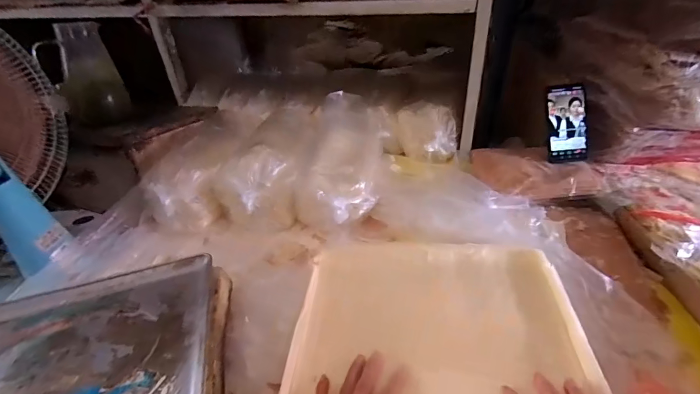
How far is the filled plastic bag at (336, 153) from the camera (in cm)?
77.4
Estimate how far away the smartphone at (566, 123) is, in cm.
77.4
